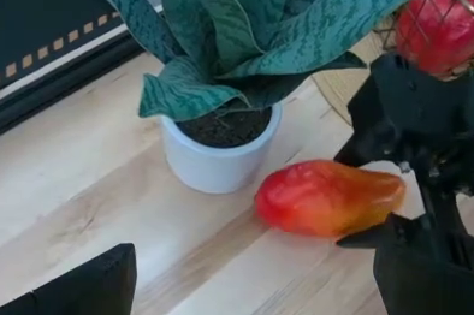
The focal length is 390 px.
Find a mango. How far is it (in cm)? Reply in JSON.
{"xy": [327, 197], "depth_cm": 29.8}
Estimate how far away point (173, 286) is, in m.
0.32
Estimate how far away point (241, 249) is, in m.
0.34
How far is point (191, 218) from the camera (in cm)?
34.5
